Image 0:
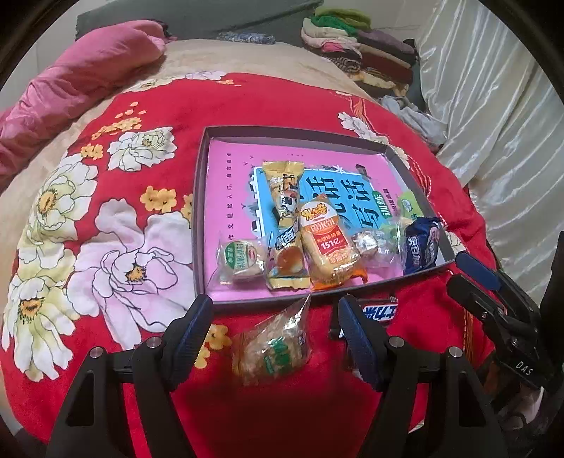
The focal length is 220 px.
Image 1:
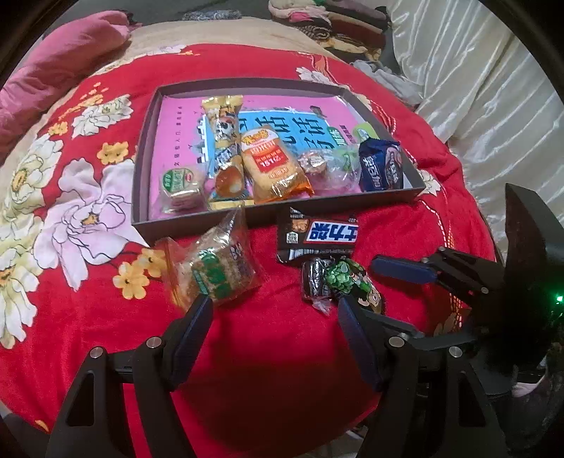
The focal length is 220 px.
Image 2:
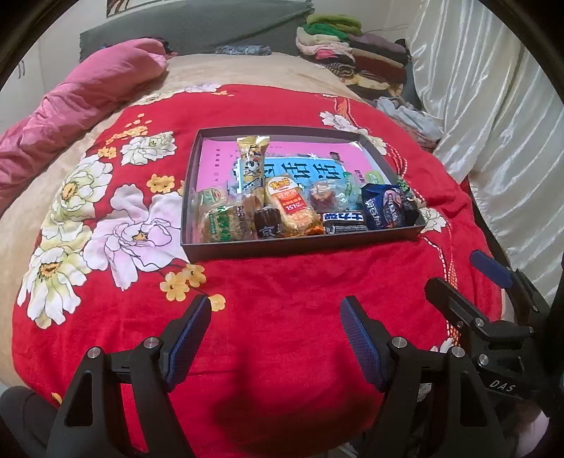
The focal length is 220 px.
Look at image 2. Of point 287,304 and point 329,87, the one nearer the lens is point 287,304.
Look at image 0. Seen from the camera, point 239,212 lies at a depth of 21.9 cm.
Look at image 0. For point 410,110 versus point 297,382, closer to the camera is point 297,382.
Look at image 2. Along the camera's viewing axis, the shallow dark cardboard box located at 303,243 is 21.2 cm out.
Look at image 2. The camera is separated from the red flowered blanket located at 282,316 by 19.1 cm.
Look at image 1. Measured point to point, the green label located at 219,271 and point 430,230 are 24.0 cm apart.
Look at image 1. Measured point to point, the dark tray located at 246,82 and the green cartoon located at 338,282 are 29.2 cm apart.
